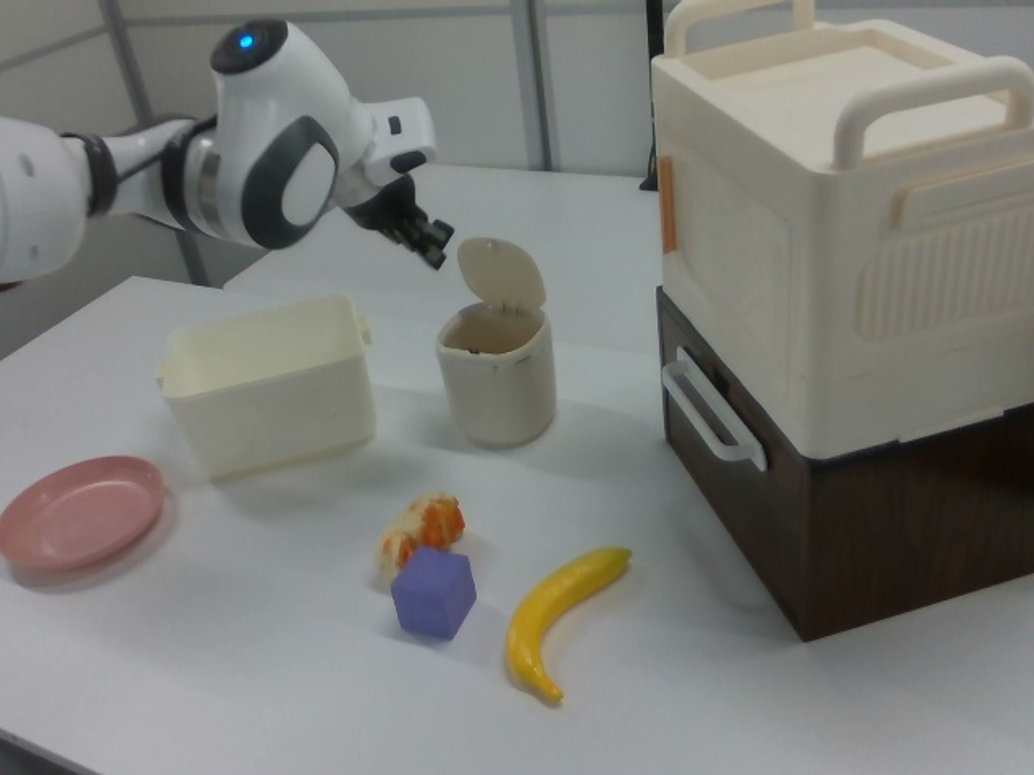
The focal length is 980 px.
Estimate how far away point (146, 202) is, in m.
0.834
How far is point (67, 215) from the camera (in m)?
0.629
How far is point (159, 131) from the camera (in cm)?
83.9
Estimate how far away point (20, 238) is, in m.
0.604
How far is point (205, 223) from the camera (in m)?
0.821
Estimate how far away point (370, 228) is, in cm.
97.3
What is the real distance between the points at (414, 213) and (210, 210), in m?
0.230
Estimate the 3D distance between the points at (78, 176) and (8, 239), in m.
0.066
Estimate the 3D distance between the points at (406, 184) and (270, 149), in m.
0.191
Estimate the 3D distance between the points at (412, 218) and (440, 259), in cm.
10.9
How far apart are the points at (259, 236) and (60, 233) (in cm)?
19.7
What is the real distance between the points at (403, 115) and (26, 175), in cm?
38.2
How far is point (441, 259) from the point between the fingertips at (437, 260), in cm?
1.7
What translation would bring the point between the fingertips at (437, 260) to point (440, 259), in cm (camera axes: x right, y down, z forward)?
0.5, 0.0, -1.6
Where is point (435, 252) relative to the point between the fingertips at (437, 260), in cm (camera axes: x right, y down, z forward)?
0.5, 0.2, -7.7
